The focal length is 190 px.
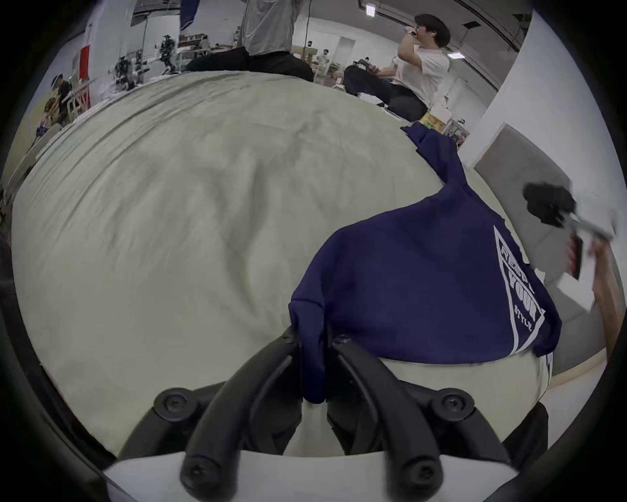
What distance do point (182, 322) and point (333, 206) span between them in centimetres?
14.7

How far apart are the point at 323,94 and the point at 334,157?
451 millimetres

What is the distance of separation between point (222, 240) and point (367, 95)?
125.6 centimetres

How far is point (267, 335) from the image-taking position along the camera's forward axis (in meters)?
0.101

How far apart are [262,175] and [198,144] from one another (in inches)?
3.96

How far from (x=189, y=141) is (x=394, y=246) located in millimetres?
255

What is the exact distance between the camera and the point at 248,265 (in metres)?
0.117

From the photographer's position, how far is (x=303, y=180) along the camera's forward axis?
170 mm

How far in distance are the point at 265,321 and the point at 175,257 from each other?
76mm

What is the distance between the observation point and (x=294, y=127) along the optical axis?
0.767 ft

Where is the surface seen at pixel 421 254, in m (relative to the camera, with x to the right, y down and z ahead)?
(0.103, 0.002, 0.160)

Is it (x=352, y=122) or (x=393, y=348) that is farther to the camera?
(x=352, y=122)

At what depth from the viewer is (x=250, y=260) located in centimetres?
11.9

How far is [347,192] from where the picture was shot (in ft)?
0.588

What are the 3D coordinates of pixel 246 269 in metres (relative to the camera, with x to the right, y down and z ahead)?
(-0.044, 0.012, 0.116)

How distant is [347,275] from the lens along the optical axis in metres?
0.129

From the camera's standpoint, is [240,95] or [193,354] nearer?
[193,354]

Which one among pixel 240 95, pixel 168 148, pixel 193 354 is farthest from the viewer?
pixel 240 95

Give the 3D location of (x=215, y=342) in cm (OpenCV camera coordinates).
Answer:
(-5.7, 5.2, 8.9)

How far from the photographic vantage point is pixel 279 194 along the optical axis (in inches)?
6.05

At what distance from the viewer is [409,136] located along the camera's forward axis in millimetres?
416

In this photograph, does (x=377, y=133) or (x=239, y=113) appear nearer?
(x=239, y=113)

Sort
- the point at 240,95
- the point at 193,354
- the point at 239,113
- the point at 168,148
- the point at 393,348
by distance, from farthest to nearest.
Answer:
the point at 240,95 → the point at 239,113 → the point at 168,148 → the point at 393,348 → the point at 193,354
